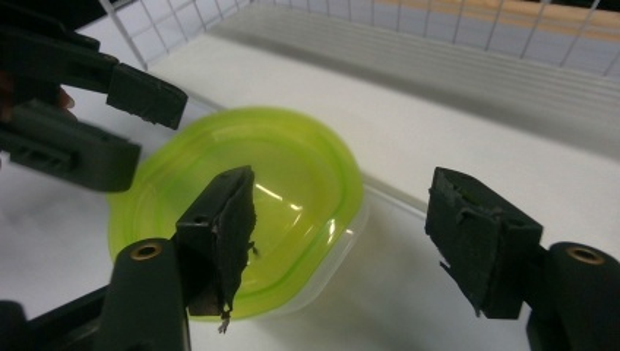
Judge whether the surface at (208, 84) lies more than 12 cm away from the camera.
yep
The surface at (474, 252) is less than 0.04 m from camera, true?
nope
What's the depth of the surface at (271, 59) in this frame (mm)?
It's roughly 288 mm from the lens.
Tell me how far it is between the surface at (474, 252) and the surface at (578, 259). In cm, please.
Around 2 cm.
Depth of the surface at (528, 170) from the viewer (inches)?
Somewhere near 7 in.
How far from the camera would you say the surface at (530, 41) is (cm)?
Somewhere near 23 cm.
